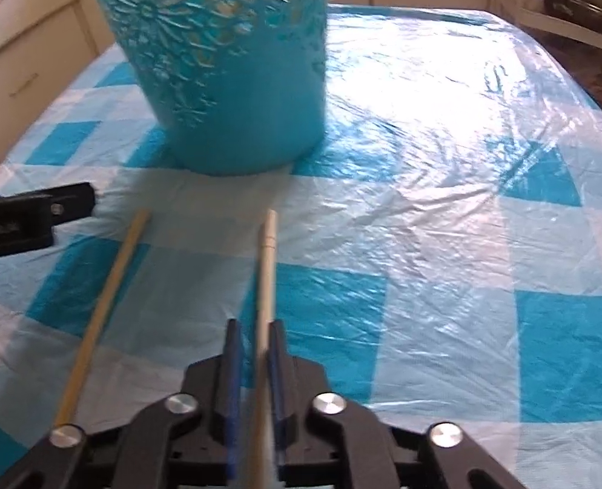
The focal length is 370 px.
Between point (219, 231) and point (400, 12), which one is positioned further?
point (400, 12)

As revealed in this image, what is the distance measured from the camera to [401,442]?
0.075 meters

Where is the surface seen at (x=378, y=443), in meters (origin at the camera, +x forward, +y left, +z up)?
(0.068, -0.017, -0.041)

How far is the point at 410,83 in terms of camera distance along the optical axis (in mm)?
247

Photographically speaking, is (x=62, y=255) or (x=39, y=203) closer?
(x=39, y=203)

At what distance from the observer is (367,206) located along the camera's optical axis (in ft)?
0.574

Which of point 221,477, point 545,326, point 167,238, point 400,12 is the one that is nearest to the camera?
point 221,477

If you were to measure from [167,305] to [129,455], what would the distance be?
0.094 metres

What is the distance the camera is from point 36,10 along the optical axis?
856 millimetres

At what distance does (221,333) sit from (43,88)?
1.408 metres

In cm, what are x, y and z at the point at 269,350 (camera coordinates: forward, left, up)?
(10.6, 0.9, -3.1)

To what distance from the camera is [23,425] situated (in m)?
0.110

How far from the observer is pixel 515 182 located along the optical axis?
0.177 metres

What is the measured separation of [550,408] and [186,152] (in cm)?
21.0

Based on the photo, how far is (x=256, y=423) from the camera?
0.111 m

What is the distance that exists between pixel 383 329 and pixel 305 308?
0.031 meters

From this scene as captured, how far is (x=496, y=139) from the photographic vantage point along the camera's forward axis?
0.659 ft

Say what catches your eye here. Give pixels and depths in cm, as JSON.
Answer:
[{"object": "teal cut-out basket", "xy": [219, 35], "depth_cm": 13.1}]
